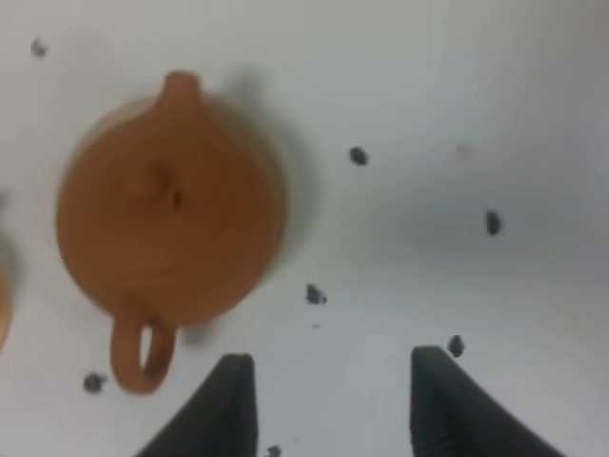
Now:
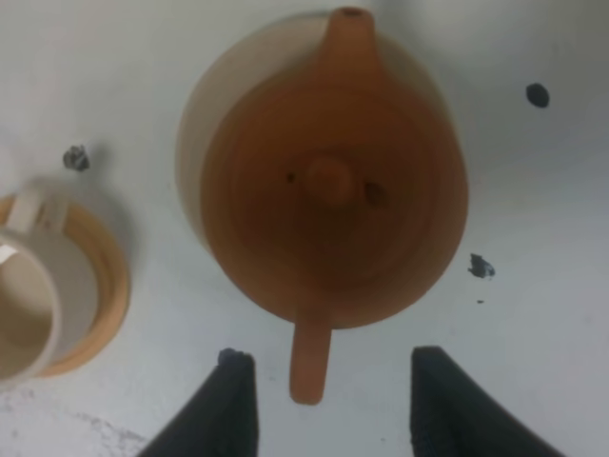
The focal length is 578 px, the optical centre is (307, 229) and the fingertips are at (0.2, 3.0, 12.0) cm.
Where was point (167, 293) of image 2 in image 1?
[42, 321]
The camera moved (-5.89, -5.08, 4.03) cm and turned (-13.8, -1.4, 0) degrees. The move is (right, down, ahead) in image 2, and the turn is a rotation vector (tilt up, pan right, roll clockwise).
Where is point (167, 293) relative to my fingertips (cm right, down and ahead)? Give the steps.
Same point in image 1: (42, 321)
Lens distortion: small
Without the rotation = (42, 321) rotated by (13.8, 1.4, 0) degrees = (61, 181)
Parallax in y = 181 − 293 = -112 px
Pixels from centre = 181 − 229 = -48 px
Depth = (focal length × move down − pixels from centre × move ahead) ÷ parallax = (578 × (-5.08) − (-48) × 4.03) ÷ (-112) = (-2936.24 − (-193.44)) ÷ (-112) = -2742.8 ÷ (-112) = 24.5 cm
Right of the camera = (x − centre x) × depth ÷ focal length = (167 − 307) × 24.5 ÷ 578 = -5.9 cm
Down from the camera = (y − centre y) × depth ÷ focal length = (293 − 229) × 24.5 ÷ 578 = 2.7 cm
Offset = (right, down, depth) − fingertips = (-5.9, 2.7, 24.5) − (0.2, 3.0, 12.0) = (-6.1, -0.3, 12.5) cm
Is that point where the fingertips would close? no
